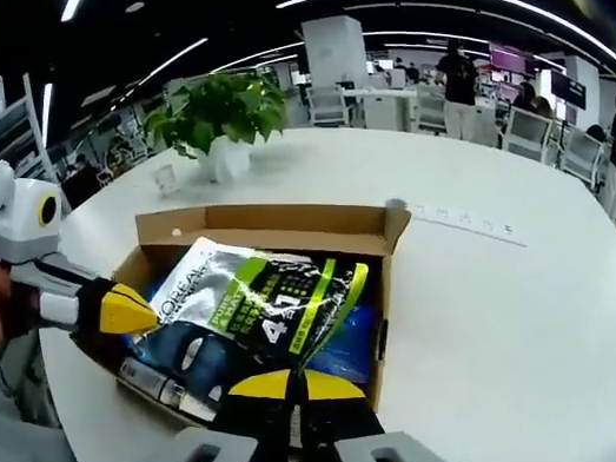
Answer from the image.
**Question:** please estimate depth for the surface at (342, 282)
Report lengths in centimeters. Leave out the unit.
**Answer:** 15.9

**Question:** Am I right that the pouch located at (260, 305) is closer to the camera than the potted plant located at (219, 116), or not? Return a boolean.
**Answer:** True

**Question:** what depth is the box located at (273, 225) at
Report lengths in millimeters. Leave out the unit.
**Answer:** 381

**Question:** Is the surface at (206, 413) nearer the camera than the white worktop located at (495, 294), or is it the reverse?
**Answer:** surface at (206, 413)

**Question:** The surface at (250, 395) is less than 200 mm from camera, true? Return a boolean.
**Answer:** True

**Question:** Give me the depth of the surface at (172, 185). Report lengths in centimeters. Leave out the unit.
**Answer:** 65.0

